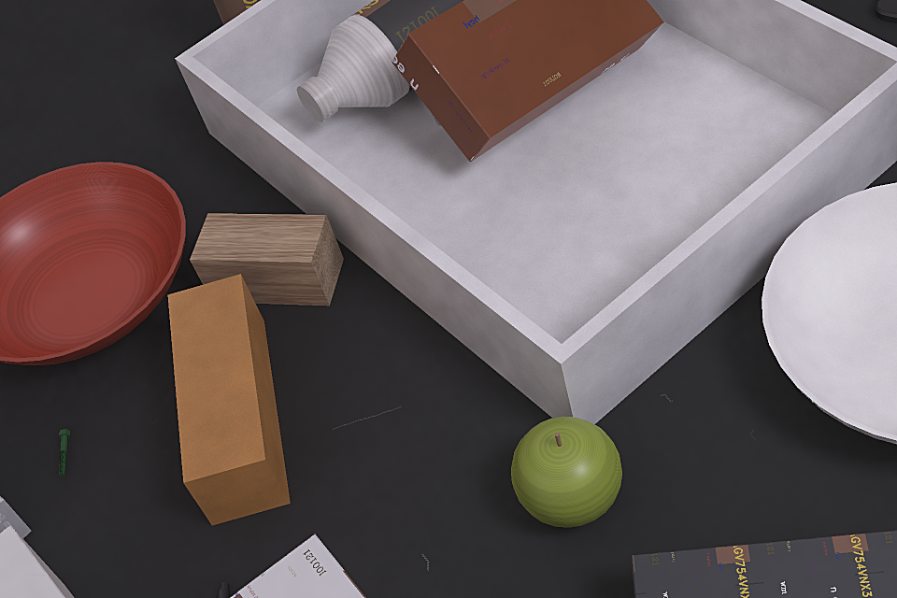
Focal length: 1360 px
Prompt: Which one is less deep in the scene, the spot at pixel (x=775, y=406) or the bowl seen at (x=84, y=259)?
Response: The spot at pixel (x=775, y=406).

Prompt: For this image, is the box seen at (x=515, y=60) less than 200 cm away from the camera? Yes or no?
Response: Yes.

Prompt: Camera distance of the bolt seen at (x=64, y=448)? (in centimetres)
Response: 85.4 cm.

